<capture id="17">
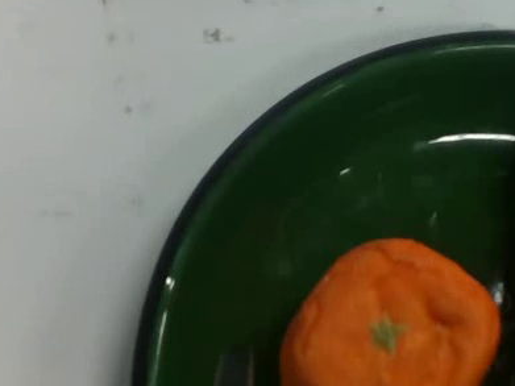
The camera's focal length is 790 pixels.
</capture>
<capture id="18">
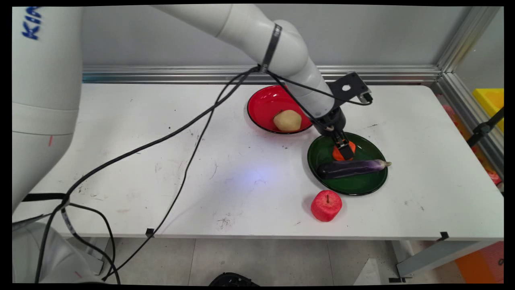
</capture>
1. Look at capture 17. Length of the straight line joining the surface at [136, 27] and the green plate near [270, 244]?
Just about 0.100 m.
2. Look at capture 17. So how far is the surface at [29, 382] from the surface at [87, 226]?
It comes to 0.054 m.
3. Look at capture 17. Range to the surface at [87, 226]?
The surface at [87, 226] sits about 0.276 m away.
